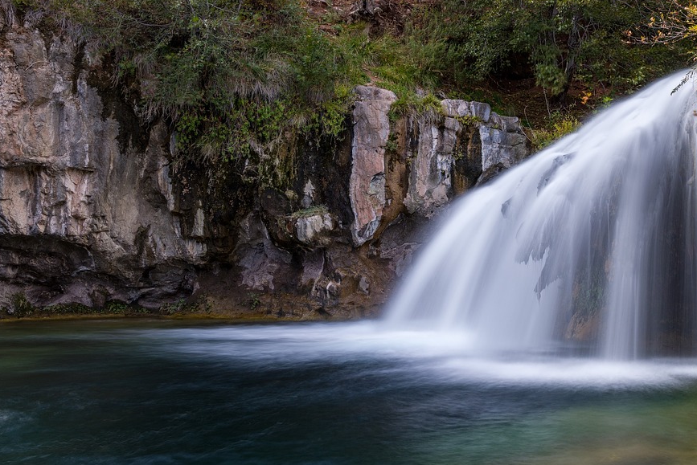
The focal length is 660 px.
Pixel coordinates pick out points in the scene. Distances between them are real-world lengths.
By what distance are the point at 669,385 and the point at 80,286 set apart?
1076 centimetres

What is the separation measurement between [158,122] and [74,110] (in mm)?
1493

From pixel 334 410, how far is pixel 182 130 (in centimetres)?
812

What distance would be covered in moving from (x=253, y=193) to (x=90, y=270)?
3.51m

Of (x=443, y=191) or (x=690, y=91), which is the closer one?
(x=690, y=91)

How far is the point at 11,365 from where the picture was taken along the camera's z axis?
812 centimetres

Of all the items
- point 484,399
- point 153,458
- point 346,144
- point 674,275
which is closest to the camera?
point 153,458

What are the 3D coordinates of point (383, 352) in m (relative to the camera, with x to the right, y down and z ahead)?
(0.45, 1.54, 8.65)

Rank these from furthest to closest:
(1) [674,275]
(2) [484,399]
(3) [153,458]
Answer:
(1) [674,275] > (2) [484,399] > (3) [153,458]

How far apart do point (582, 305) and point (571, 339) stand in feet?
1.48

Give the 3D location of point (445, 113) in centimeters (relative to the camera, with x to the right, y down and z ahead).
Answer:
(185, -226, 1238)

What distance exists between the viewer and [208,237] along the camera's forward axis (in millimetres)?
12731

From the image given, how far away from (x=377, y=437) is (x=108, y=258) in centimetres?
898

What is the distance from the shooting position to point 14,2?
478 inches

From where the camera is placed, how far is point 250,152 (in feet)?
40.9

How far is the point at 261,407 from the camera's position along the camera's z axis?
6112 mm

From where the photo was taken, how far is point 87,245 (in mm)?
12532

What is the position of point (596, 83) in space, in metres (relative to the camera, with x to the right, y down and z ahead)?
(5.48, -3.28, 14.26)

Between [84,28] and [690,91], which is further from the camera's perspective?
[84,28]

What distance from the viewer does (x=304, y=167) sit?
40.3 feet

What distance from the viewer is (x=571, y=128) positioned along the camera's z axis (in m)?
12.4

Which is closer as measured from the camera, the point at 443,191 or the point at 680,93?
the point at 680,93

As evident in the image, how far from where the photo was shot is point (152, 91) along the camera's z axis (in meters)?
12.4
